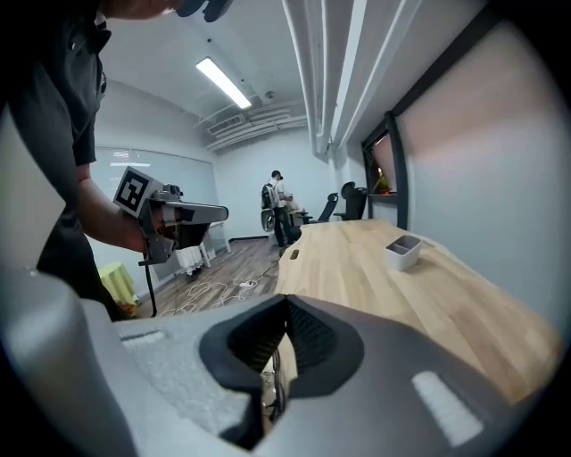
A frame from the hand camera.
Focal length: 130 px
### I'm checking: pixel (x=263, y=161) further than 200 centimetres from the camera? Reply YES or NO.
YES.

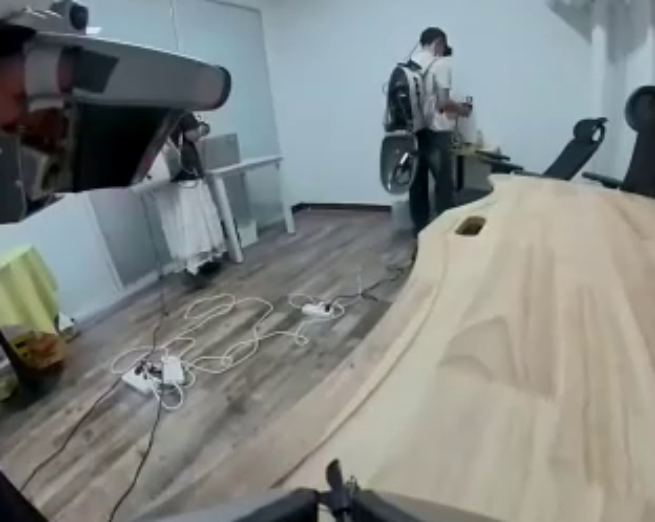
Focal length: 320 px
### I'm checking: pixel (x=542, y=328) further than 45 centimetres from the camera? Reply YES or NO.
NO.

